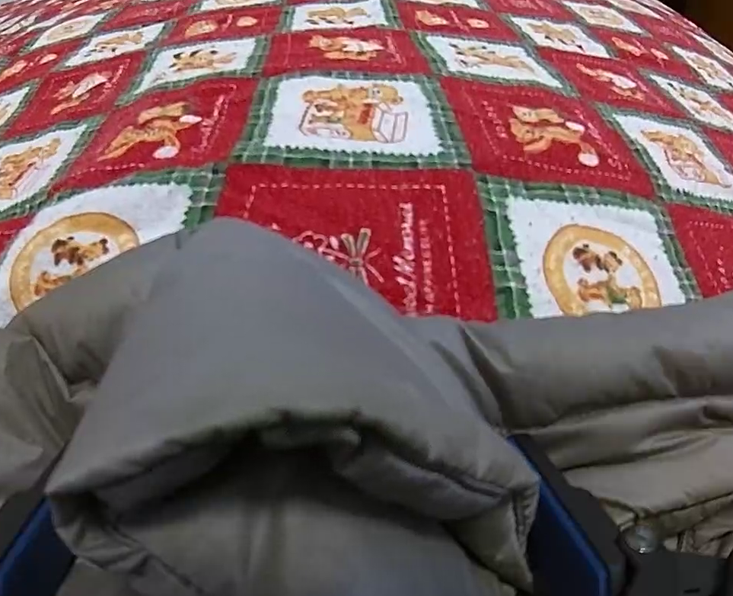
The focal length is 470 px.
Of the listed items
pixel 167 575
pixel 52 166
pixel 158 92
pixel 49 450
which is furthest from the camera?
pixel 158 92

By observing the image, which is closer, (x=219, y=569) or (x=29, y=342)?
(x=219, y=569)

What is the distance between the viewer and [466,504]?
0.072 meters

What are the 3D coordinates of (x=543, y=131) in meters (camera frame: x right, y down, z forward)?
(0.090, -0.081, 0.210)

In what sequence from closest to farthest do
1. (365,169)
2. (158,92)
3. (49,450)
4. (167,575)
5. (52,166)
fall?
1. (167,575)
2. (49,450)
3. (365,169)
4. (52,166)
5. (158,92)

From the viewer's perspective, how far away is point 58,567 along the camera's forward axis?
0.066m

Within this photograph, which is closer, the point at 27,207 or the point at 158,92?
the point at 27,207

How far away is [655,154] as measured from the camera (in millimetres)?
213

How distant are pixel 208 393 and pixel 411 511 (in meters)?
0.040

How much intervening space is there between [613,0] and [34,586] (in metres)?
0.741

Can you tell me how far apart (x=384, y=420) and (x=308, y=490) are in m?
0.018

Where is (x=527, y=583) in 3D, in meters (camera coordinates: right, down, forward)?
(0.036, 0.058, 0.080)

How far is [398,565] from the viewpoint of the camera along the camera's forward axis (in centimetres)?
6.6

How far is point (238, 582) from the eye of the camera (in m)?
0.059

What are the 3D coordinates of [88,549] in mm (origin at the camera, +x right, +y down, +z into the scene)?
(-43, 41, 57)

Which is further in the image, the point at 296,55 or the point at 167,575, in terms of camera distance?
the point at 296,55

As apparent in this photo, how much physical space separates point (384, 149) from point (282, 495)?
6.08 inches

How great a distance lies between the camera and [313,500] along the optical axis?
0.067 meters

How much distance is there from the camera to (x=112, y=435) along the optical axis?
0.059 metres

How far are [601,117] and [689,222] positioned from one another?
3.47 inches

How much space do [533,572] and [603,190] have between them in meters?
0.161

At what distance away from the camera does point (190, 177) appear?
17.6 cm

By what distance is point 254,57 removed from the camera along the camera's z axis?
26.8 centimetres
